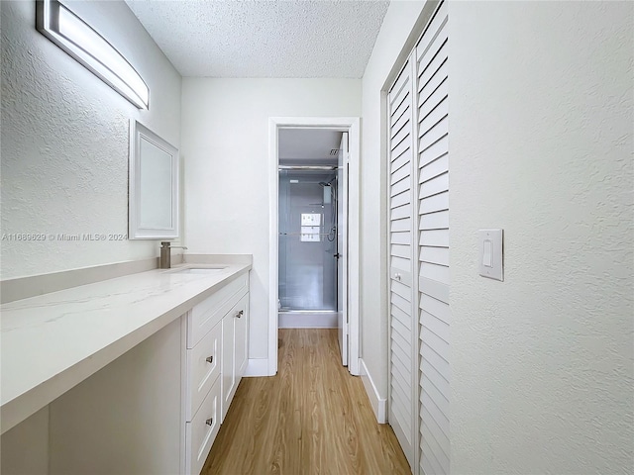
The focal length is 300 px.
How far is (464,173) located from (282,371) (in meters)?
2.11

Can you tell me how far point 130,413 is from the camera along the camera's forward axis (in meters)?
1.01

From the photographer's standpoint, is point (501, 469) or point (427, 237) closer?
point (501, 469)

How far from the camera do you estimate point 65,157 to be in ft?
4.03

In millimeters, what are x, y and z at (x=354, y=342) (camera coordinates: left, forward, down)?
(-288, 2334, 819)

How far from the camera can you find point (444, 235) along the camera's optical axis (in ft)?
3.44

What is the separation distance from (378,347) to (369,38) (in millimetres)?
1906

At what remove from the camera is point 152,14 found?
169cm

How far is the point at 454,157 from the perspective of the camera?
863mm

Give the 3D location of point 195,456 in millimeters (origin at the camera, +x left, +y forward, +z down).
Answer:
(465, 1152, 841)

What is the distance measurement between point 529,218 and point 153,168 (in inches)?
79.7

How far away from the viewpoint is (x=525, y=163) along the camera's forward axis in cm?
58

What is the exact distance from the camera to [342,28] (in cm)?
179

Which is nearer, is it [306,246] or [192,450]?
[192,450]

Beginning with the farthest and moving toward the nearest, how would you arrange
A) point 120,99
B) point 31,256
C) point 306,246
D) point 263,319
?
point 306,246
point 263,319
point 120,99
point 31,256

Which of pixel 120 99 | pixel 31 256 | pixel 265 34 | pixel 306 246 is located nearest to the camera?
pixel 31 256

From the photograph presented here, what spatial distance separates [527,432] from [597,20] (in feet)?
2.30

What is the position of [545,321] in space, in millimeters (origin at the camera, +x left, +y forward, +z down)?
(-406, 534, 149)

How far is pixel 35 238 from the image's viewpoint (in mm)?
1093

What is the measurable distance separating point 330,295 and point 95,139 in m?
2.91

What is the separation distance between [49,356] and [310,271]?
3.30 meters

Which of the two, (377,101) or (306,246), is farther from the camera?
(306,246)

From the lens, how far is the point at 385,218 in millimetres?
1764
